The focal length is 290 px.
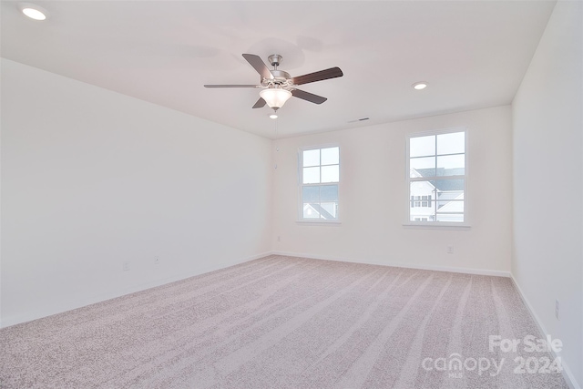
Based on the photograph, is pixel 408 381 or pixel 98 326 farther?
pixel 98 326

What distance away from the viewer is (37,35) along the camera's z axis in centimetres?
240

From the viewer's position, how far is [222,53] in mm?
2648

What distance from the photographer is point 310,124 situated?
16.9 ft

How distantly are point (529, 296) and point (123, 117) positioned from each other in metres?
5.09

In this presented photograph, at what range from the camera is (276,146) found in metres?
6.36

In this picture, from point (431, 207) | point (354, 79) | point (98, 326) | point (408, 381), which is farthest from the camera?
point (431, 207)

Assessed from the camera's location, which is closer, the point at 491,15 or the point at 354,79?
the point at 491,15

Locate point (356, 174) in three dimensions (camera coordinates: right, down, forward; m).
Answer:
(1.24, -0.38, 5.44)

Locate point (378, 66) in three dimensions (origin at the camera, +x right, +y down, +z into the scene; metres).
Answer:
(0.89, -1.31, 2.95)

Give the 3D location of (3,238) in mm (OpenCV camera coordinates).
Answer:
(-2752, 417, 2736)

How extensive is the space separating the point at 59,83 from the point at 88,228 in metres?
1.63

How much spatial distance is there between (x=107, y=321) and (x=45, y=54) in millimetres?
2620

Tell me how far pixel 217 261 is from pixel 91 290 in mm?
1927

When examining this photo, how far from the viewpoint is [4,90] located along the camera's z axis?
2.77 m

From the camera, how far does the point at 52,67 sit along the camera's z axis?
297 cm

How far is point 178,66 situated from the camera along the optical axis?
2.93m

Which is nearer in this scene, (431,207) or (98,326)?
(98,326)

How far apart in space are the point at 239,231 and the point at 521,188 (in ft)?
14.1

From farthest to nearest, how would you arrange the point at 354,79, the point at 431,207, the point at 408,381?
the point at 431,207 > the point at 354,79 > the point at 408,381

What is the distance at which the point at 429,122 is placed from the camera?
4770 millimetres

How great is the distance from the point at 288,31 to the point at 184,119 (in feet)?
8.90

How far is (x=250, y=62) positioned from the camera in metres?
2.21
